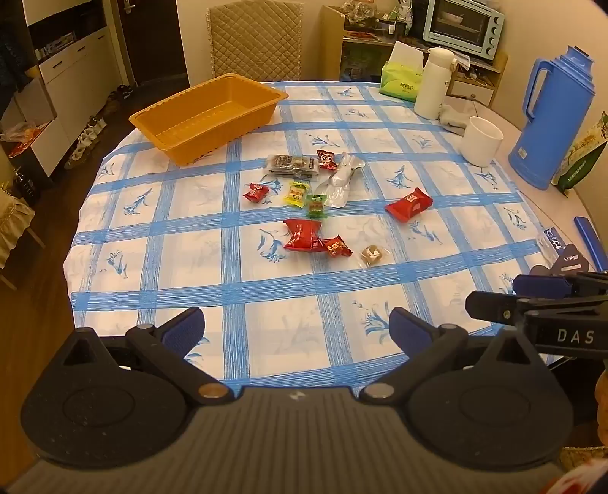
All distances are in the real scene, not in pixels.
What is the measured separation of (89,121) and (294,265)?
267.4 centimetres

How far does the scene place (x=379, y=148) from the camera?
0.52 metres

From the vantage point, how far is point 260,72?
117.5 cm

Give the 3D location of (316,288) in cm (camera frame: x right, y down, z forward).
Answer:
(2.4, 5.8, 33.8)

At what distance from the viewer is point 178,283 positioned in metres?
0.34

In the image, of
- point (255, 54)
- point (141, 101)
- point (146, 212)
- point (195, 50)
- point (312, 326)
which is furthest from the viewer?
point (141, 101)

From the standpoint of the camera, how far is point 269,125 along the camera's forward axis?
553mm

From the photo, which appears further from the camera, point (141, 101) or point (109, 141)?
point (141, 101)

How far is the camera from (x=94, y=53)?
172.0cm

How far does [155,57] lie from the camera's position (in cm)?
236.5

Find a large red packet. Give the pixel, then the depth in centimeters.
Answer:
(303, 235), 34.4 centimeters

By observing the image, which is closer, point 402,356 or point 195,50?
point 402,356

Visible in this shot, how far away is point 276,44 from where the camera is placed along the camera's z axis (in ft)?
3.54

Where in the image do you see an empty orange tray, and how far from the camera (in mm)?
(207, 116), 581 mm

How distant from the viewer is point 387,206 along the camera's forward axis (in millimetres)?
415

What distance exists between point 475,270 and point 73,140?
8.847 feet

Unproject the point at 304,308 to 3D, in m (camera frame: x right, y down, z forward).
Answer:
(0.008, 0.079, 0.322)

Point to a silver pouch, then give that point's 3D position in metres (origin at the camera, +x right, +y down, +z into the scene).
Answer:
[340,179], at (0.067, -0.093, 0.423)

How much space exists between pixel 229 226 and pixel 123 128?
2.35 m

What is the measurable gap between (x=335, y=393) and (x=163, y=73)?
3.50 metres

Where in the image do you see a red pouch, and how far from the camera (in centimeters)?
[409,204], 38.9 centimeters

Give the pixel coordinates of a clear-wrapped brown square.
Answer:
(371,254)

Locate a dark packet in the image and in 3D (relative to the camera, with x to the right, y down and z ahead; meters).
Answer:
[292, 165], at (-0.008, -0.119, 0.440)
